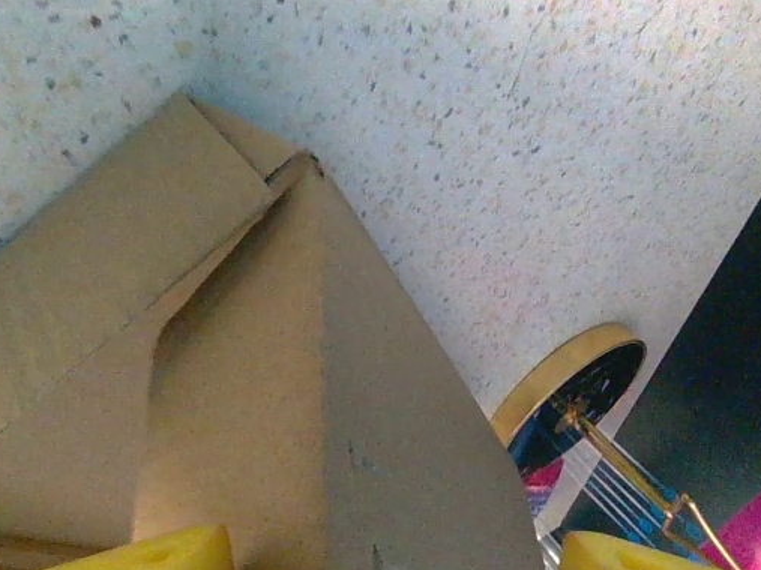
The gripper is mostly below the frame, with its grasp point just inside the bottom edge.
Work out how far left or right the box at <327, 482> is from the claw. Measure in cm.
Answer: Maybe 1.1cm to the left.
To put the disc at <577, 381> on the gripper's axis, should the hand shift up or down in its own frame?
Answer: Move the gripper down.
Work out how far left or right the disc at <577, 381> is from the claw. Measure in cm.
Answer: Maybe 12.7cm to the right.
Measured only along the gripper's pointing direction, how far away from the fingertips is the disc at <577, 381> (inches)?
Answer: Roughly 11.4in.
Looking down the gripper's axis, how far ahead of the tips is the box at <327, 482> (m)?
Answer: Roughly 0.007m.
